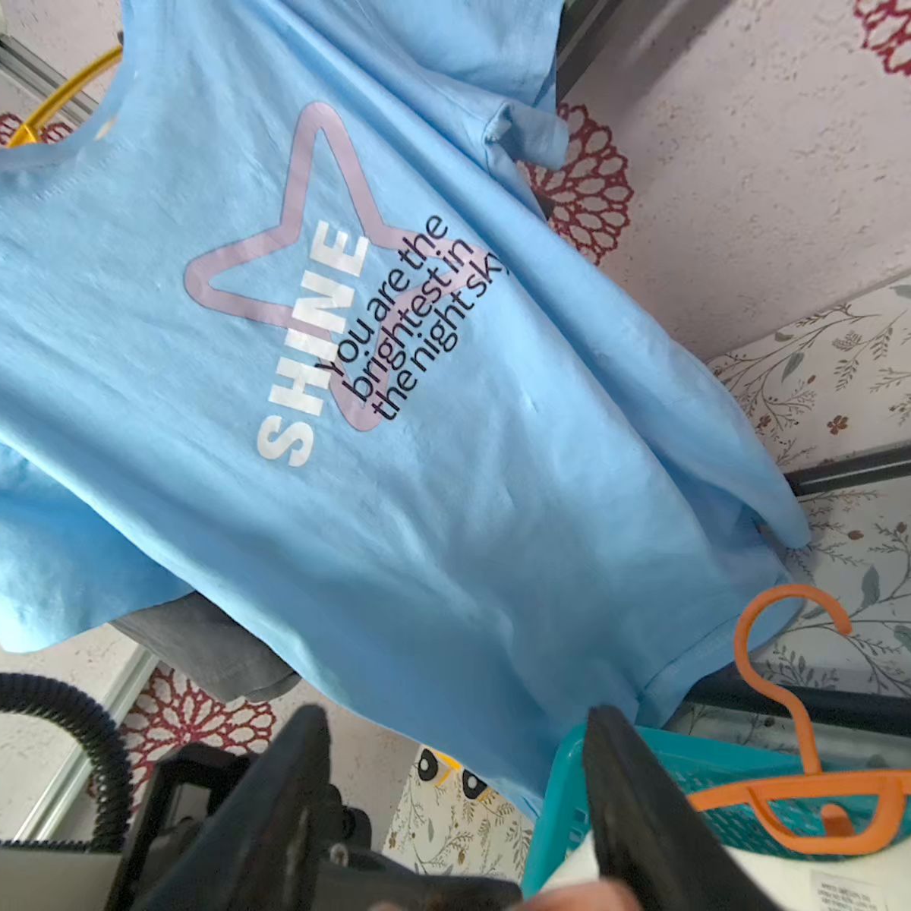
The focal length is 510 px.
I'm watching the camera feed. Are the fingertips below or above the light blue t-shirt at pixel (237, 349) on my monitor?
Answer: Below
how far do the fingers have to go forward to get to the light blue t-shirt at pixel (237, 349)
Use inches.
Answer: 9 inches
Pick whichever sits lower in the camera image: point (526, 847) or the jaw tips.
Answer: Point (526, 847)
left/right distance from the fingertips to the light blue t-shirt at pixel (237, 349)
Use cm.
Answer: Left 13 centimeters
